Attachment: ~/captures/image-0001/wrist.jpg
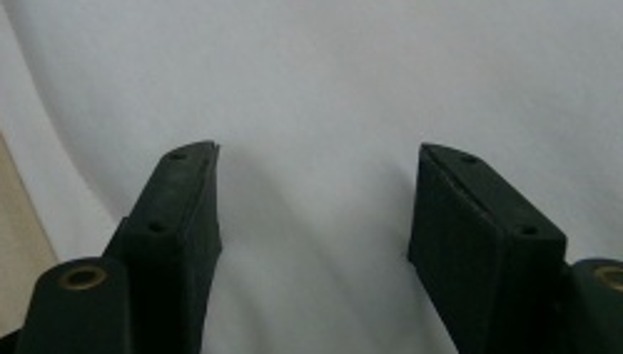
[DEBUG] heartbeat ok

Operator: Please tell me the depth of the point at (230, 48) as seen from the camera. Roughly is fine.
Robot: Looks like 0.13 m.
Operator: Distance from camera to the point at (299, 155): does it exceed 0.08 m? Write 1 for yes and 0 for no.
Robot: 1
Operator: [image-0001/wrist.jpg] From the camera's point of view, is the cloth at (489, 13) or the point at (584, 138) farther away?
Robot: My answer is the cloth at (489, 13).
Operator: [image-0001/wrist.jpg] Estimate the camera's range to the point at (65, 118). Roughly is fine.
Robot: Its depth is about 0.12 m.
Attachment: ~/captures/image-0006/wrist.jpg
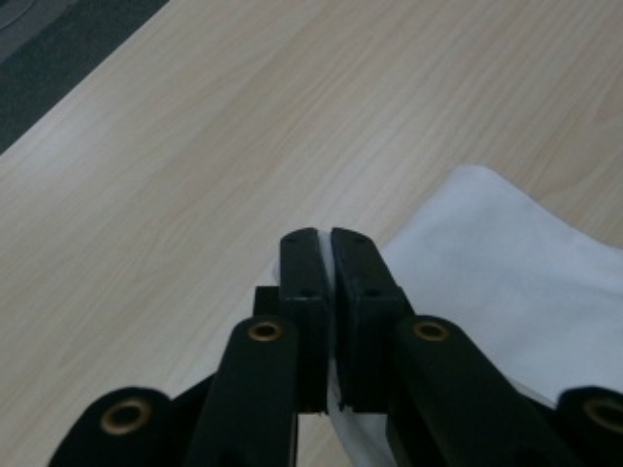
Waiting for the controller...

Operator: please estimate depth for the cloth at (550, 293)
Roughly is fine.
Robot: 0.24 m.
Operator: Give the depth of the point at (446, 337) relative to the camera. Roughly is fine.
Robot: Somewhere near 0.07 m.
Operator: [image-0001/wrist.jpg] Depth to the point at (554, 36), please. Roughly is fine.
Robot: The depth is 0.13 m.
